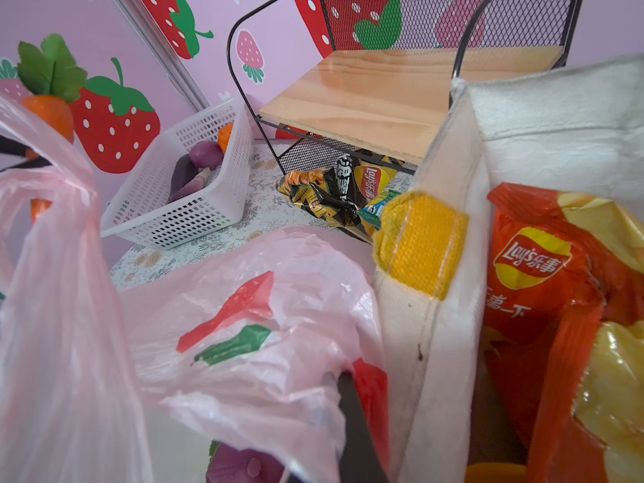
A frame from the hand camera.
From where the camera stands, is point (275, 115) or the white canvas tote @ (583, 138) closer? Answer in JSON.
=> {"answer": "white canvas tote @ (583, 138)"}
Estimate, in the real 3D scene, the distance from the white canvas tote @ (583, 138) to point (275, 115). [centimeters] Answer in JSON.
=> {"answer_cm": 30}
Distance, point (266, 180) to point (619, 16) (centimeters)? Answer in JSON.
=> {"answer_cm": 54}
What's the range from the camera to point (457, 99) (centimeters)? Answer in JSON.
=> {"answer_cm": 12}
